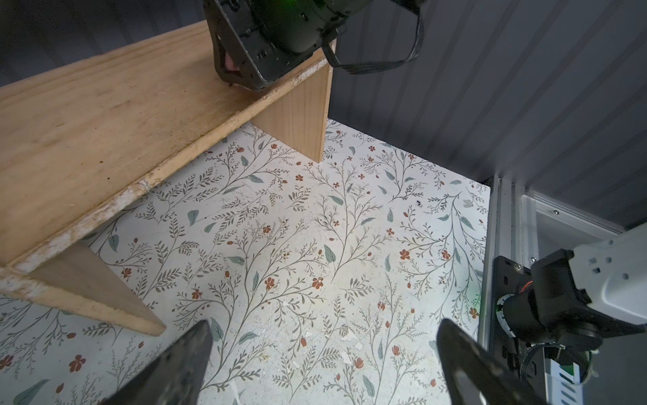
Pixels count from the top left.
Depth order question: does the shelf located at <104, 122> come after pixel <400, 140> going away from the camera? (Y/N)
N.

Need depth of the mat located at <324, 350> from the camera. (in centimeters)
32 cm.

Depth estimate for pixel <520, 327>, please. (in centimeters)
32 cm.

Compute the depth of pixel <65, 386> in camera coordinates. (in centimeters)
27 cm.

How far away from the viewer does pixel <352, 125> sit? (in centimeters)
64 cm.

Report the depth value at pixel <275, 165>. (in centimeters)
49 cm.

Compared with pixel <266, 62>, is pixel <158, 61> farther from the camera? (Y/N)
Y.

